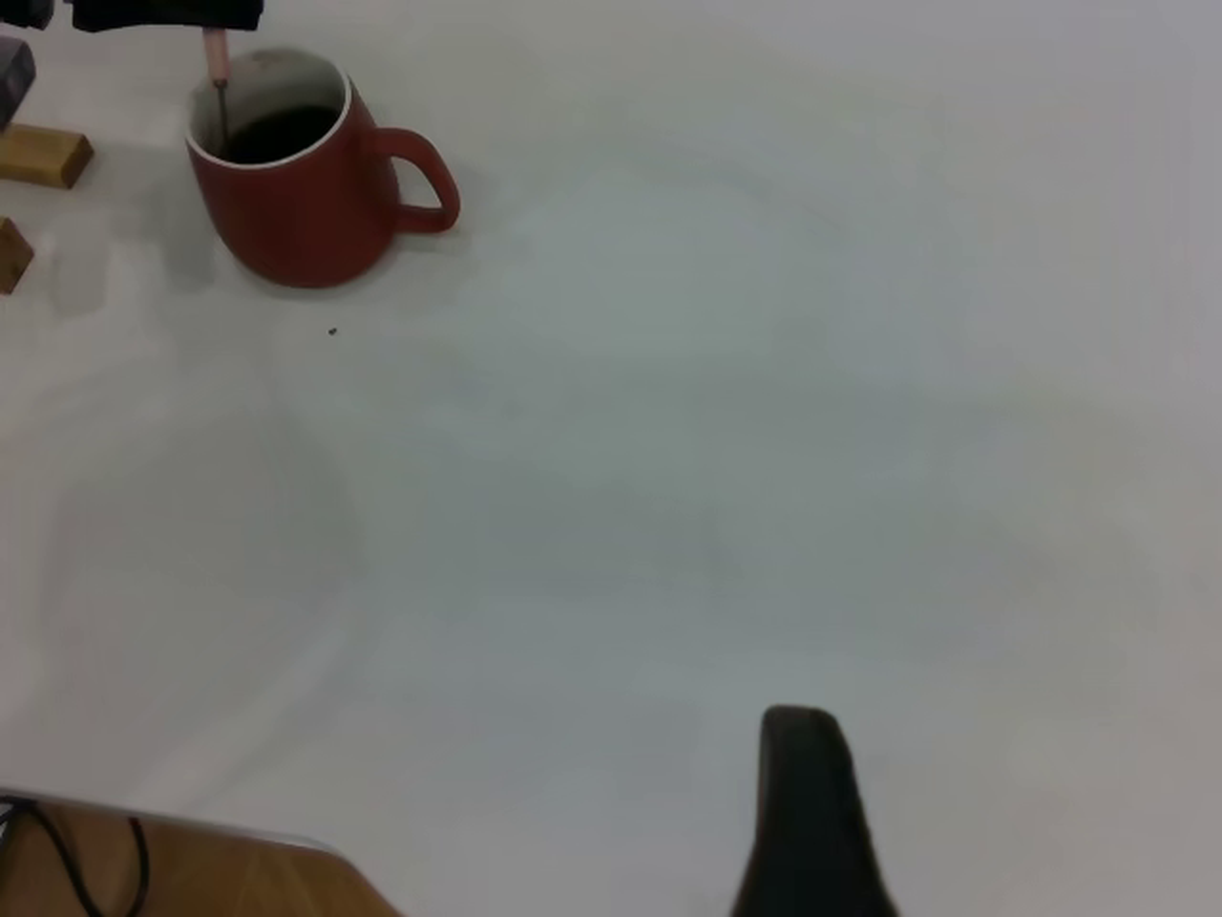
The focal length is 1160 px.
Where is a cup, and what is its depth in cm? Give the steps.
Pixel: (287, 190)
Opposite edges: (208, 215), (376, 124)
Span in pixels = √((376 − 208)² + (215 − 124)²) = 191 px
True span ≈ 9.3 cm
Depth = focal length × true span / span in pixels = 1160 × 9.3 / 191 = 56.5 cm
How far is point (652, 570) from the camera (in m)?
0.520
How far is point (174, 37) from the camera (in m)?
0.709
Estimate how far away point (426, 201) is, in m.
0.630
